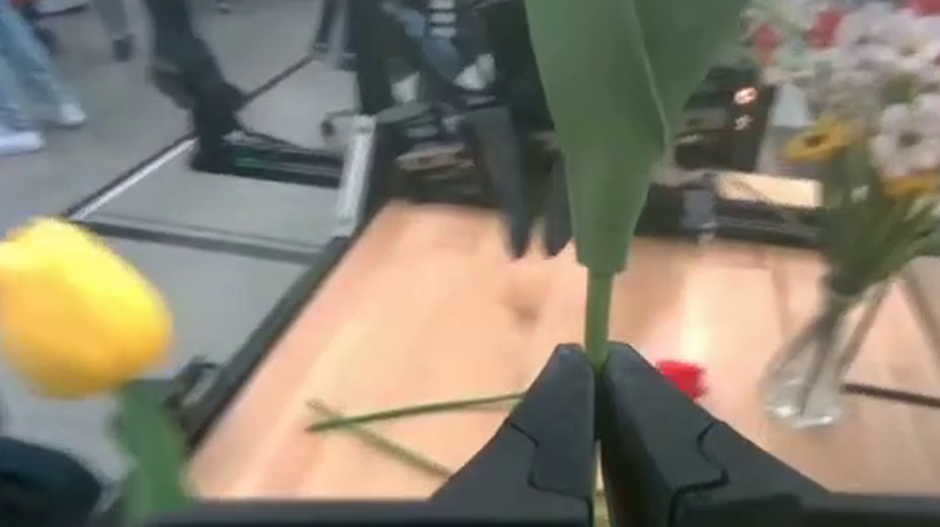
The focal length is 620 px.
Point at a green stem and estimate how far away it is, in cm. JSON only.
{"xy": [421, 409], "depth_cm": 51.1}
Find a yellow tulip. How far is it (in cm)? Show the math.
Location: (73, 306)
Edge pixels: (31, 223), (115, 391)
Span in the image = sqrt((115 - 31)^2 + (391 - 223)^2) = 188 px
Actual span: about 4.5 cm
Distance from the camera = focal length * actual span / span in the image = 620 * 4.5 / 188 = 14.8 cm
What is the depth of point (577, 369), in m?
0.089
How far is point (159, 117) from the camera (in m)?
2.896
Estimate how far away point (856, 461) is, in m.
0.484
